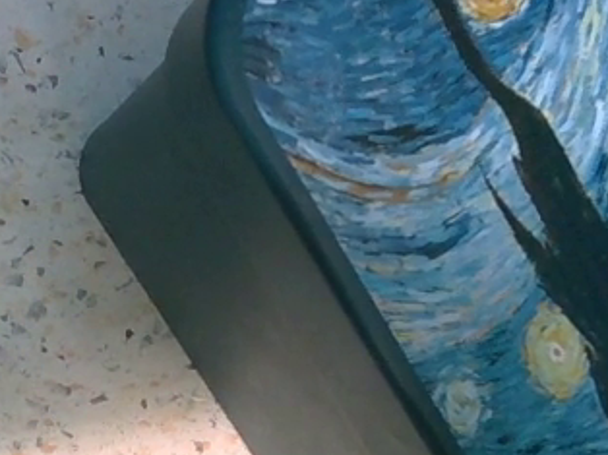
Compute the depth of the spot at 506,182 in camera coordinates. 100 mm.
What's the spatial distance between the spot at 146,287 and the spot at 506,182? 75 mm.
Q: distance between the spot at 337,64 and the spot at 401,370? 37 mm.
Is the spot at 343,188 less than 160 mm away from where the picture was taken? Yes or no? Yes.
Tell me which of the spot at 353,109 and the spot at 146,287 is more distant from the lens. The spot at 146,287.
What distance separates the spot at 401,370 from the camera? 90 mm.
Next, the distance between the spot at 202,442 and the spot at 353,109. 87 mm.
